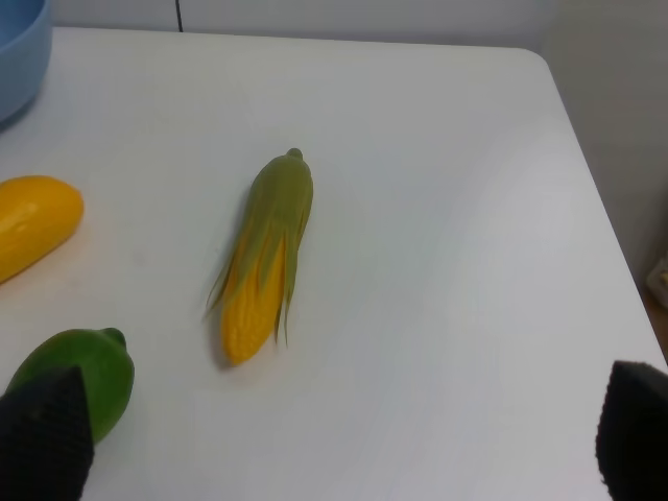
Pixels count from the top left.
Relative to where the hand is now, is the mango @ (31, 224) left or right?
Left.
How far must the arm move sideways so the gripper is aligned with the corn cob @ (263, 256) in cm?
Left: 4.9 centimetres.
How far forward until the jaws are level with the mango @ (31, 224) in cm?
31.1 centimetres.
